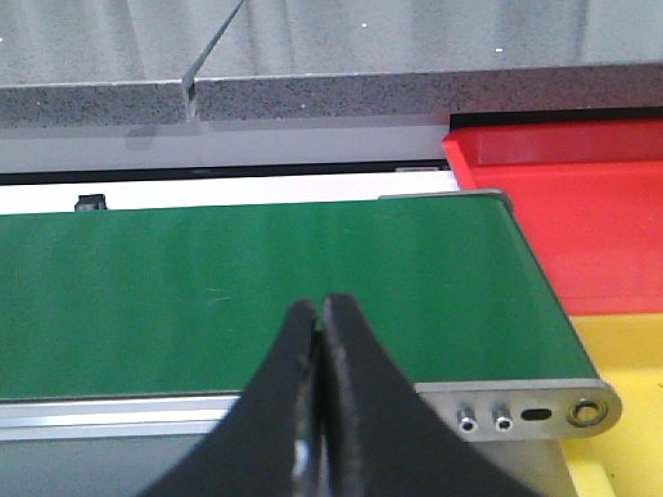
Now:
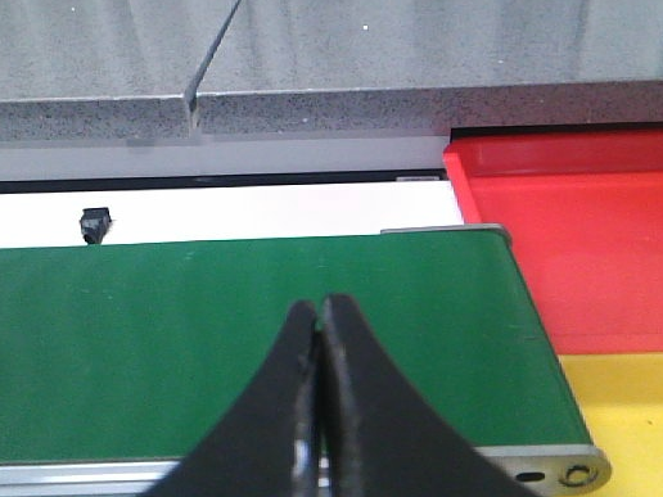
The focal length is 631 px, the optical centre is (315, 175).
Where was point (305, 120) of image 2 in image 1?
[303, 105]
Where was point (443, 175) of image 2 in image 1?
[443, 165]
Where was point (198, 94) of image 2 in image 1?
[196, 80]
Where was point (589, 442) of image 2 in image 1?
[597, 377]
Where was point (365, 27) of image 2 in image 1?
[364, 25]
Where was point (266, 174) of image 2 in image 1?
[264, 164]
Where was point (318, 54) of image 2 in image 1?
[316, 47]
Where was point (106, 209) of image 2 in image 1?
[101, 196]
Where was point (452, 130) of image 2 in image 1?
[452, 117]
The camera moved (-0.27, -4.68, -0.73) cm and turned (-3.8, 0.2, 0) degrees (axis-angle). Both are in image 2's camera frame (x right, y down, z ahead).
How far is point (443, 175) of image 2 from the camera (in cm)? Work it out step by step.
Same point in image 1: (443, 165)
Lens distortion: small
With the camera's turn undone = (443, 165) rotated by (3.8, -0.2, 0) degrees = (441, 123)
Parallax in y = 123 - 175 = -52 px
Pixels from centre = 123 - 175 = -52 px
Depth = (focal length · move down - pixels from centre · move ahead) / parallax = (631 · (-4.68) - (-52) · (-0.73)) / (-52) = (-2953.08 - 37.96) / (-52) = -2991.04 / (-52) = 57.5 cm
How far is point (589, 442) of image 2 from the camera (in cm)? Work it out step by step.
Same point in image 1: (597, 377)
Lens distortion: small
With the camera's turn undone = (597, 377) rotated by (3.8, -0.2, 0) degrees = (589, 331)
Parallax in y = 331 - 442 = -111 px
Pixels from centre = 331 - 175 = 156 px
Depth = (focal length · move down - pixels from centre · move ahead) / parallax = (631 · (-4.68) - 156 · (-0.73)) / (-111) = (-2953.08 - (-113.88)) / (-111) = -2839.2 / (-111) = 25.6 cm
